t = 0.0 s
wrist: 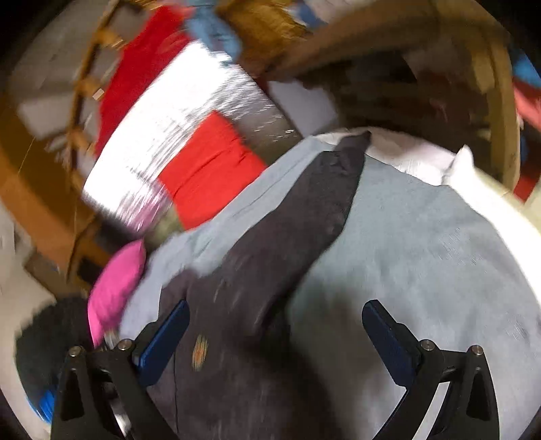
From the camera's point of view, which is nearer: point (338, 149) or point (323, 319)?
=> point (323, 319)
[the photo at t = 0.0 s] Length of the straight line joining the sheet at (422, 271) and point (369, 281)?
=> 2.4 in
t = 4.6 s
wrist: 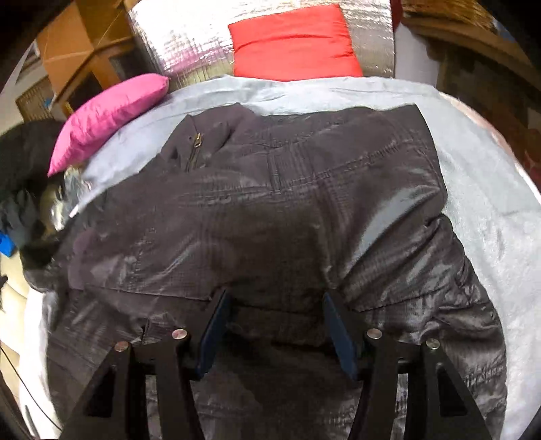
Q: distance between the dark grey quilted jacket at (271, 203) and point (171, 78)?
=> 37.0 in
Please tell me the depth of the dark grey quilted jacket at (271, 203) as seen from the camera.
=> 5.8 in
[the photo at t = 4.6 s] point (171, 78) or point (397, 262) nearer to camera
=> point (397, 262)
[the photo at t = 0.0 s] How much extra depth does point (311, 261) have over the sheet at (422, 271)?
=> 3.9 in
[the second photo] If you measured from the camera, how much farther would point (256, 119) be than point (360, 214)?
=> 5.1 in
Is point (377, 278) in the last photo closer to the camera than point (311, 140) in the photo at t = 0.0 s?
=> yes
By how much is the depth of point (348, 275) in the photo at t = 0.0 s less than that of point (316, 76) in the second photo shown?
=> 7.6 in
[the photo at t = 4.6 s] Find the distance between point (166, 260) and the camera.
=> 5.8 in
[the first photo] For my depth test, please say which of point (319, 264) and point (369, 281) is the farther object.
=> point (319, 264)
